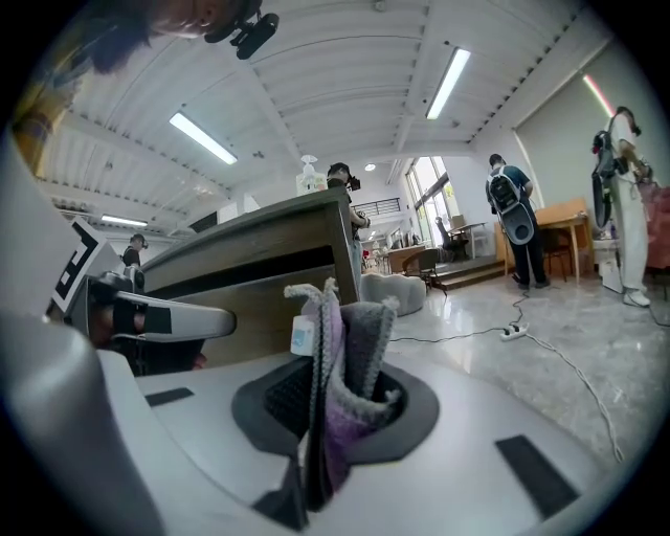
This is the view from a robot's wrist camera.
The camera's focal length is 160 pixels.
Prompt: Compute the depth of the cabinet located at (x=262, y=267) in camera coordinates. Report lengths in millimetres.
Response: 198 mm.

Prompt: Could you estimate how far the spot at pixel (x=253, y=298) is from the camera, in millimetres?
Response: 198 mm.

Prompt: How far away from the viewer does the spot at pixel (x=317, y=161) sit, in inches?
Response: 107.8 in.

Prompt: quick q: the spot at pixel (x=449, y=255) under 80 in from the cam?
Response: No.

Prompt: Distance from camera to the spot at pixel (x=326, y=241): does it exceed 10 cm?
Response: Yes.

